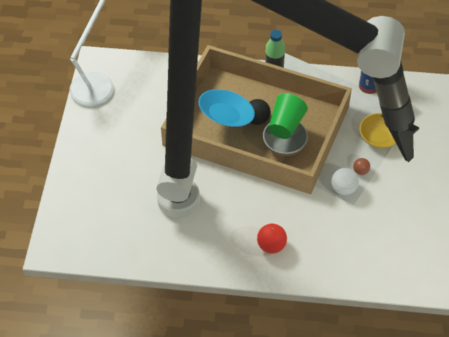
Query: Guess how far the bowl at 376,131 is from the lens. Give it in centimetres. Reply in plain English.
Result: The distance between the lens and the bowl at 376,131 is 255 cm.
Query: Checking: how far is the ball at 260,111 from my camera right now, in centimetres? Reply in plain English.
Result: Measured from the camera, the ball at 260,111 is 252 cm away.
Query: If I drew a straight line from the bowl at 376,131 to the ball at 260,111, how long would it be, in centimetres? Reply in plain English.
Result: In the real scene, the bowl at 376,131 and the ball at 260,111 are separated by 30 cm, point to point.
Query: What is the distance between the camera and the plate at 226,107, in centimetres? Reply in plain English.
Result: As far as I can tell, the plate at 226,107 is 253 cm from the camera.
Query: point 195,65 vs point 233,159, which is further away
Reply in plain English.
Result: Comparing how far point 195,65 and point 233,159 are from the camera, the farther is point 233,159.
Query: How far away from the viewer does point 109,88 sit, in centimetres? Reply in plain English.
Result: The distance from the camera to point 109,88 is 263 cm.
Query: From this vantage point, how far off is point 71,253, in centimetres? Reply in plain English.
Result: Point 71,253 has a depth from the camera of 235 cm.
